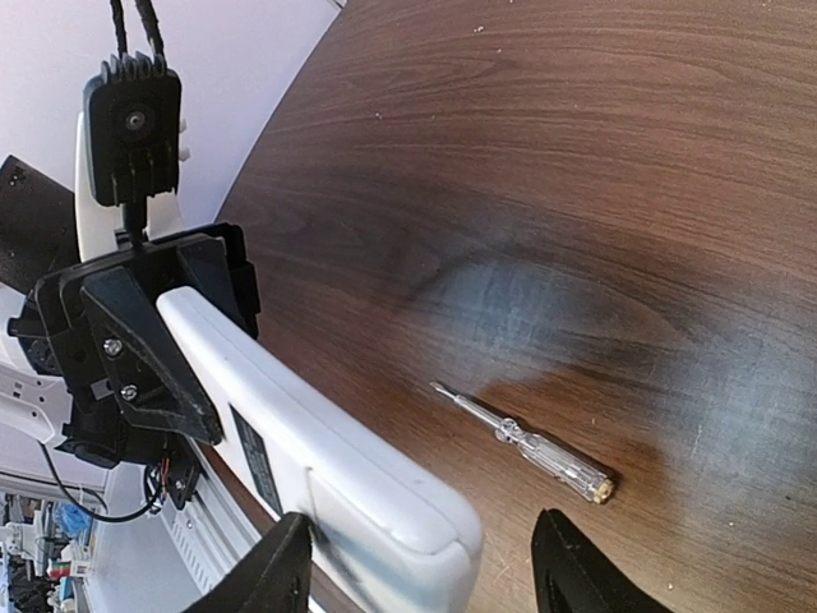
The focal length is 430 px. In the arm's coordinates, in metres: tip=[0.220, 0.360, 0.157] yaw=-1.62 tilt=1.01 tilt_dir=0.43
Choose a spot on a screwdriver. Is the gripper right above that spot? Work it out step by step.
Screwdriver: pixel (594, 485)
Going straight down, the gripper lands at: (421, 535)
Offset right in the picture ≈ 0.008 m
Offset up in the picture ≈ 0.009 m
Picture right, in the arm's axes = (cos(yaw), sin(yaw)) = (cos(-1.62), sin(-1.62)) = (-0.049, -0.999)
Picture up, in the arm's axes = (-sin(yaw), cos(yaw)) = (0.999, -0.049)
Move = offset right · picture right + offset up · picture up = 0.008 · (-0.049, -0.999) + 0.009 · (0.999, -0.049) = (0.009, -0.008) m
Target = tip + move = (0.220, 0.360) + (0.009, -0.008) = (0.229, 0.352) m
Length of the move = √(0.009² + (-0.008)²) = 0.012 m
Lined up (within 0.02 m)? 0.012 < 0.02, so yes
